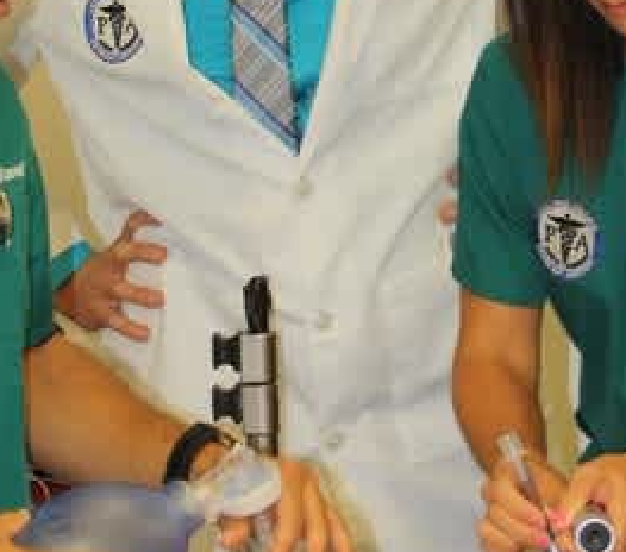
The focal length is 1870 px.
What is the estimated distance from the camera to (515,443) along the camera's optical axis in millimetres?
1924

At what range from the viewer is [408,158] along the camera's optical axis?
2.38m

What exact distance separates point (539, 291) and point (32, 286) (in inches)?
23.1

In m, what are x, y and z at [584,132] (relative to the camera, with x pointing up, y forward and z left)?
(0.16, 2.08, -0.30)

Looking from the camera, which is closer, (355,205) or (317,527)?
(317,527)

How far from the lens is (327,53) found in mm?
2327

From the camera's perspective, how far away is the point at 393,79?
7.78 feet

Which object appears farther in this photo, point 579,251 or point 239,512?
point 579,251

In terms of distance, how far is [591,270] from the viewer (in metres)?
2.09

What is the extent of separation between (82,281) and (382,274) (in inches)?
15.7

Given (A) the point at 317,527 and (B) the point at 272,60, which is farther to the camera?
(B) the point at 272,60

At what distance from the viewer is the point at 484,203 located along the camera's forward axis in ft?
7.13

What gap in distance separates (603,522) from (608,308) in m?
0.34

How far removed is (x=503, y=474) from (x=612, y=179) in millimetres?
382

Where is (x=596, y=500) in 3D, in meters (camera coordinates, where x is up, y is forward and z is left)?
(-0.22, 1.84, -0.28)

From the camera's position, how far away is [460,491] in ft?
7.86

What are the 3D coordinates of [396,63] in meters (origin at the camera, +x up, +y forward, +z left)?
(0.27, 2.36, -0.11)

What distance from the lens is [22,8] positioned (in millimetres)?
2477

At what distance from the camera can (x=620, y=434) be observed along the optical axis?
2.11 meters

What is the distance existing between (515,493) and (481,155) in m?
0.47

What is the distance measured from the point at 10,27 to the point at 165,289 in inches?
16.0
